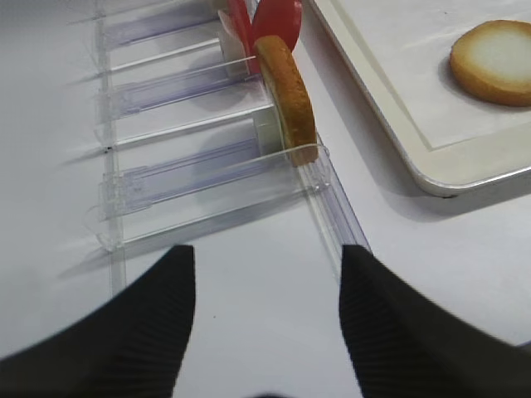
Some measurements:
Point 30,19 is 0 millimetres above the table.
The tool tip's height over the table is 161 millimetres.
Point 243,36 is 56 millimetres above the table.
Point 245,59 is 31 millimetres above the table.
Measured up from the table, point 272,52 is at 100 millimetres.
